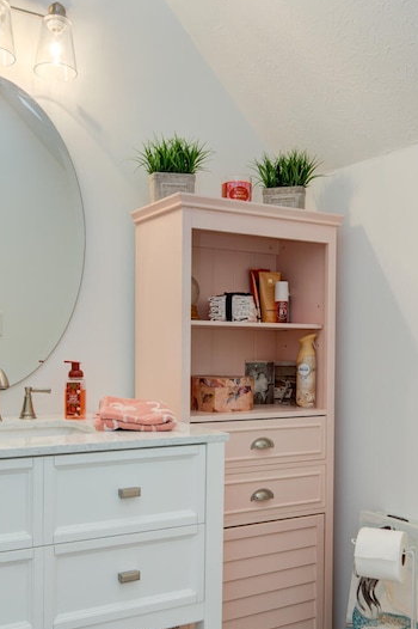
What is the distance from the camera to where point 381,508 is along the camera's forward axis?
2.31m

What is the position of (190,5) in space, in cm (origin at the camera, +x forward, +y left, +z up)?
(243, 7, 106)

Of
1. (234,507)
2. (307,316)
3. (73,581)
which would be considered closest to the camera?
(73,581)

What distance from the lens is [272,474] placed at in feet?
7.26

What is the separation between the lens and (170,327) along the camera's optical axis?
212 cm

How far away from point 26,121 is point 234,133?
820mm

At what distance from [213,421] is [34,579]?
0.81m

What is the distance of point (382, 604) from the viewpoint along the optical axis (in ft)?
7.09

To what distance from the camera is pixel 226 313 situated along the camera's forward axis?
91.2 inches

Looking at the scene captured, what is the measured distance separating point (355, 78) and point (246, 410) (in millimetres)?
1115

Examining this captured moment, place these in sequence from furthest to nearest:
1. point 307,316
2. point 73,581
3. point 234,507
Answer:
point 307,316
point 234,507
point 73,581

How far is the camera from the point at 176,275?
2.10m

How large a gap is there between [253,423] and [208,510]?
45 cm

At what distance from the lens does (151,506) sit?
1.70m

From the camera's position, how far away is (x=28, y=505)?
152 centimetres

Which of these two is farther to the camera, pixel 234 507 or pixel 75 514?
pixel 234 507

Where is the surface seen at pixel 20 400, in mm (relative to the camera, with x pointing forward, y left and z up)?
(2085, 593, -270)

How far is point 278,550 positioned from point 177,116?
1549 mm

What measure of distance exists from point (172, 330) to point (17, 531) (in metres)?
0.82

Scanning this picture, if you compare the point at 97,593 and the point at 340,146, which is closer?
the point at 97,593

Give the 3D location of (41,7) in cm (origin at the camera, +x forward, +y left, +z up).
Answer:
(219, 54, 97)

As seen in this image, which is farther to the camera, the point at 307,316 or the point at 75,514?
the point at 307,316

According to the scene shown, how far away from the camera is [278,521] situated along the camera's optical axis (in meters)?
2.22
